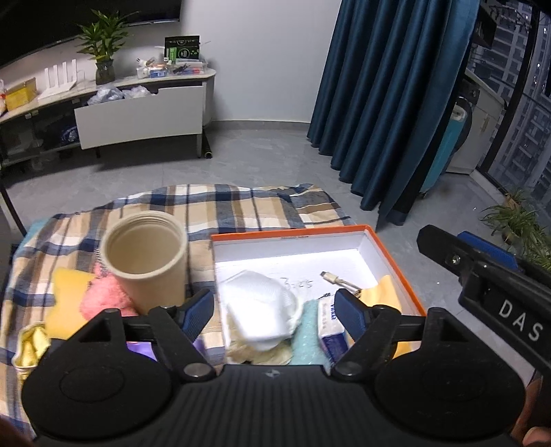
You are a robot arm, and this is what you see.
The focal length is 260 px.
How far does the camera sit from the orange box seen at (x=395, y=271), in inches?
It's 11.9 in away.
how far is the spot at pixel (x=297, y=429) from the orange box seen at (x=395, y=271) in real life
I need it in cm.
roughly 30.2 cm
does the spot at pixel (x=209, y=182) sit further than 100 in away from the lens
Nope.
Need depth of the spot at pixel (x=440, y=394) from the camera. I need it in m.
Roughly 0.043 m from the viewpoint.
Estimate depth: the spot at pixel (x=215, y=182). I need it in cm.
109.4 cm.
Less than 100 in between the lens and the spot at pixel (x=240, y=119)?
Yep.
